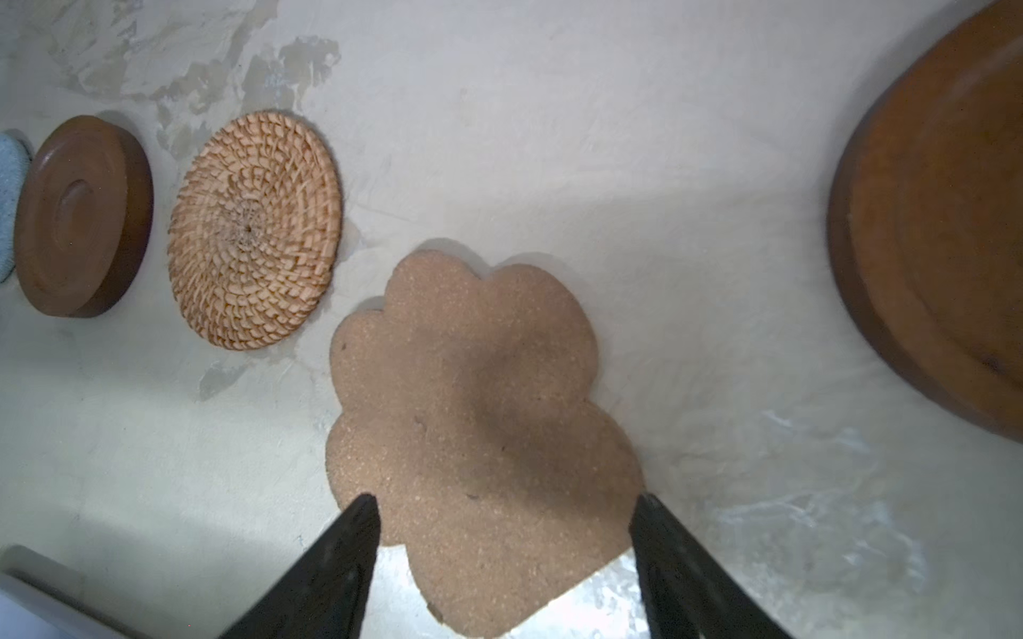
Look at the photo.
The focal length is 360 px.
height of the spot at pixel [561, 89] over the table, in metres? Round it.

0.00 m

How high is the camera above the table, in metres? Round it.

0.13 m

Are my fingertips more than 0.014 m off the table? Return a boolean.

True

